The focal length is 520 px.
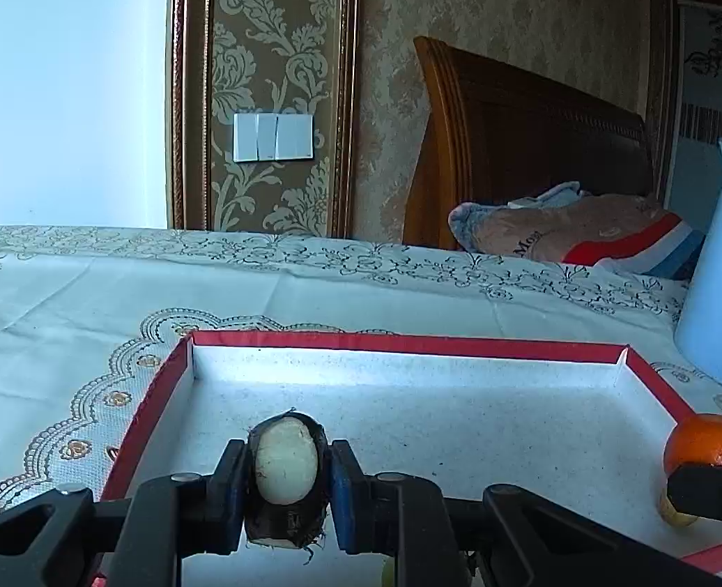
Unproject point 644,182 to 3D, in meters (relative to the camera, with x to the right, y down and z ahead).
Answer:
(1.471, -0.579, 2.358)

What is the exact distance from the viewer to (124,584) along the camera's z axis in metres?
0.058

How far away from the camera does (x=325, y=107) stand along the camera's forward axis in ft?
3.333

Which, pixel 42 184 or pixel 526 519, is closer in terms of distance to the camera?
pixel 526 519

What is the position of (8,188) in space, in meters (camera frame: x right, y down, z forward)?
(-0.569, -0.185, 0.705)

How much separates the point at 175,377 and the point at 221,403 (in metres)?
0.033

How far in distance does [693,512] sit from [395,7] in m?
1.230

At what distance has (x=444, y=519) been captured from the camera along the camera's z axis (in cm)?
8.4

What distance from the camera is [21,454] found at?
9.04 inches

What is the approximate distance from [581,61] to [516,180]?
2.791 ft

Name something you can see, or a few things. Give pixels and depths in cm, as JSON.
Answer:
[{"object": "red-walled tray", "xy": [153, 401], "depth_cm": 24.8}]

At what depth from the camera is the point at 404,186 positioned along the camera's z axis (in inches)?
51.33

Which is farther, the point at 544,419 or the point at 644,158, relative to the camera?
the point at 644,158

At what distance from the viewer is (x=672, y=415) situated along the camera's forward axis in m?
0.295

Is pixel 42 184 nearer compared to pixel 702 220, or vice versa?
pixel 42 184

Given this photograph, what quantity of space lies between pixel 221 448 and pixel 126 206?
0.698 m

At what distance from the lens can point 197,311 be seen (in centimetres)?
42.0

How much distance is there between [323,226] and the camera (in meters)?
1.108
